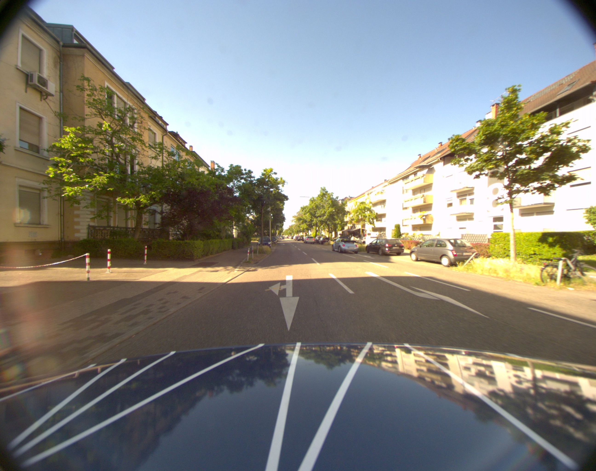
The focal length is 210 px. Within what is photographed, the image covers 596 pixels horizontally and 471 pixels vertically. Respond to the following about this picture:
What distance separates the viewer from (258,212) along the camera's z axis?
834 inches

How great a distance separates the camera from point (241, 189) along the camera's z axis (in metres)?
17.9

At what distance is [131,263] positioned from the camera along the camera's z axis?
37.2 ft

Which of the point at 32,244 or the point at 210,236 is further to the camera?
the point at 210,236

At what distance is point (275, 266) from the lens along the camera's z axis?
11.7 metres

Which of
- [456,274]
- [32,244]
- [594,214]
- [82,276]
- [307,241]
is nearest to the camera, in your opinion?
[82,276]

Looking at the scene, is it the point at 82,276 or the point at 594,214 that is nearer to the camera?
the point at 82,276

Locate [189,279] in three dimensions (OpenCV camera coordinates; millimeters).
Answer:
(-4284, 1632, 8194)

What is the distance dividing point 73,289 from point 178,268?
423cm

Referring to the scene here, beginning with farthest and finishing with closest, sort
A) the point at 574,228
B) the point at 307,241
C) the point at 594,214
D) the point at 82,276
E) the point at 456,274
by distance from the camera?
the point at 307,241, the point at 574,228, the point at 594,214, the point at 456,274, the point at 82,276

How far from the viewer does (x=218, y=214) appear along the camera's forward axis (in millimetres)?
14162

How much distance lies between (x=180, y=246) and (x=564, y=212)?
2659 centimetres

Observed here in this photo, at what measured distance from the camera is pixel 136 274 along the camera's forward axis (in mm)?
8713

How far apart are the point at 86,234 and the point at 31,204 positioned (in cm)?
246

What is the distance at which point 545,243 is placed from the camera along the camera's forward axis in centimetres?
1021

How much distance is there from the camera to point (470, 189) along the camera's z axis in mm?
22496

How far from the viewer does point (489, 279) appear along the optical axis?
8343mm

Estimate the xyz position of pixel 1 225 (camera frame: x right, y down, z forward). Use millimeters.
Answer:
(-13299, -567, 9349)

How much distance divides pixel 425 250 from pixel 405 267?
2.00m

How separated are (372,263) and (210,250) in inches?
421

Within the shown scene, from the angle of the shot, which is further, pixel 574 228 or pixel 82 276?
pixel 574 228

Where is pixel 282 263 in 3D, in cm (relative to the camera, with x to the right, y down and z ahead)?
(-104, 159, 1291)

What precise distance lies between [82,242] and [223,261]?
7.35m
